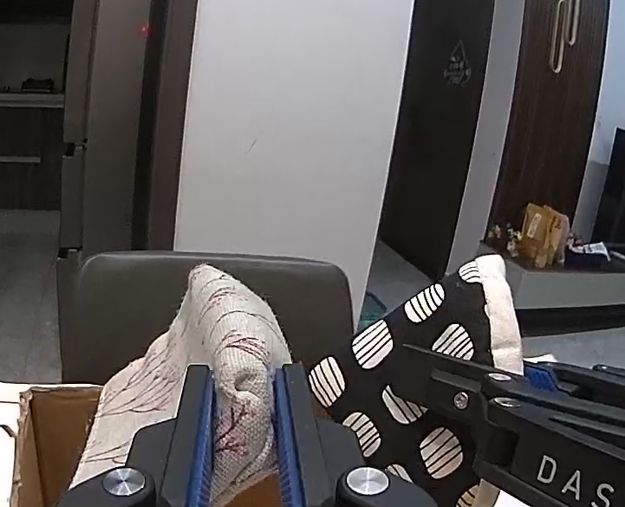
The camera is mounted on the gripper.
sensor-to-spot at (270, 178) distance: 1.4 m.
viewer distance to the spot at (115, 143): 1.4 m.
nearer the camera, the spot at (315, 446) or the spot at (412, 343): The spot at (315, 446).
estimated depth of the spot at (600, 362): 2.4 m.
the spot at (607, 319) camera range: 2.8 m.
